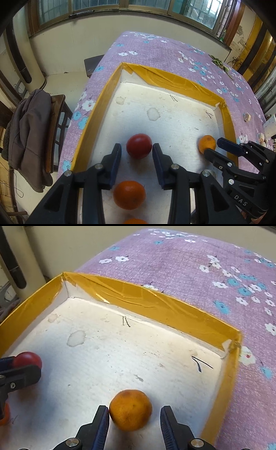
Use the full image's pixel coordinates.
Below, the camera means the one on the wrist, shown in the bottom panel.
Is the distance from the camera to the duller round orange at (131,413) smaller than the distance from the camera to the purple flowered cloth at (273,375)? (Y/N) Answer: Y
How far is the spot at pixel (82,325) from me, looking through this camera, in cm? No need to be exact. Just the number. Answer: 20
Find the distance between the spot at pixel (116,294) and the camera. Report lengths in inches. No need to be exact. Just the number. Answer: 8
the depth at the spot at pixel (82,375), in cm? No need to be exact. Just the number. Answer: 15
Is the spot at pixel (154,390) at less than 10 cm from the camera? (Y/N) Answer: N
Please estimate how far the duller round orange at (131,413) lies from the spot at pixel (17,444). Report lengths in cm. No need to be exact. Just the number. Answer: 12
